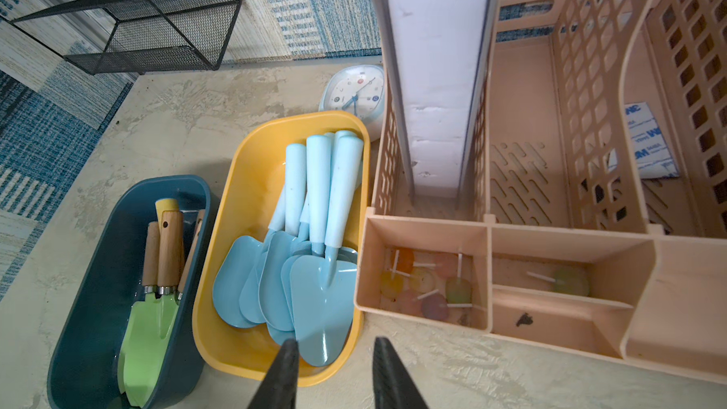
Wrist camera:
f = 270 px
Q: From the middle of the image, which direction, left or right, should a sideways sweep go so that it reaches the border having never met the yellow bin at pixel 240,352?
A: Right.
Q: Looking at this photo's reflection in a mirror, which side of the picture is the yellow bin at pixel 240,352 on, left or right?
A: Right.
